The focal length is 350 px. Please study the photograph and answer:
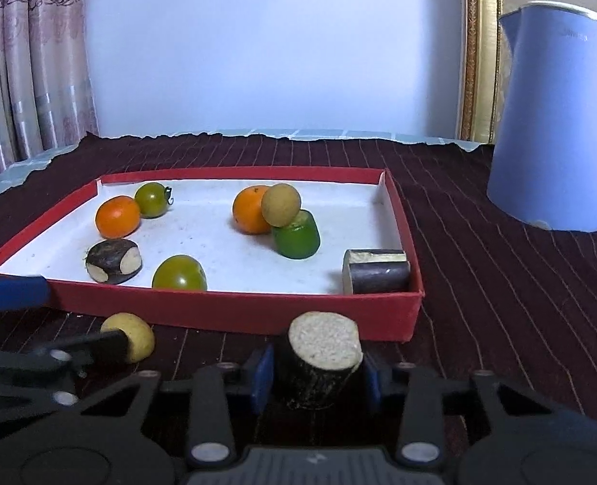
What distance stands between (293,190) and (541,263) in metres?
0.202

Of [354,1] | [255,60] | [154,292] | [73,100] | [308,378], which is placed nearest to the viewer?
[308,378]

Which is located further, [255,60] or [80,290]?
[255,60]

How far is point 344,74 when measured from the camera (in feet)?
2.677

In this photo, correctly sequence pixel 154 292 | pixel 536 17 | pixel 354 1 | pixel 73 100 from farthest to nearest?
pixel 73 100, pixel 354 1, pixel 536 17, pixel 154 292

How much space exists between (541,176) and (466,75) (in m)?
0.458

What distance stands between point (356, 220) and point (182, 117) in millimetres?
904

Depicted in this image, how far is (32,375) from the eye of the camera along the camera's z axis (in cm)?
8.8

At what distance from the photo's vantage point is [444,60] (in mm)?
713

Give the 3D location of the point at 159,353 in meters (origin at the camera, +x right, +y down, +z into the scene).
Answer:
(-0.077, 0.060, 0.181)

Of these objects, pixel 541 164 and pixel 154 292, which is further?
pixel 541 164

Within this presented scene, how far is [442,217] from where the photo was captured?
12.22 inches

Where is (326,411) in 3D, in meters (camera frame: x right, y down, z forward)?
(0.011, 0.071, 0.140)

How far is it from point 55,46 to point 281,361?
1.392m

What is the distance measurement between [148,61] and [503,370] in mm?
1190

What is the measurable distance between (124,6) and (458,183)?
3.819 feet

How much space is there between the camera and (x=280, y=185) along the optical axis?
9.50 inches

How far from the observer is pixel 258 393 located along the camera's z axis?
0.302ft

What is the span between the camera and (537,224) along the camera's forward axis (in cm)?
29.6

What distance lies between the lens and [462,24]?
59.5 centimetres

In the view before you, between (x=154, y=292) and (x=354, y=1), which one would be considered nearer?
(x=154, y=292)

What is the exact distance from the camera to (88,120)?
1126mm

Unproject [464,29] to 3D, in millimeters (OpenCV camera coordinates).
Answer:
(336, -449, 591)
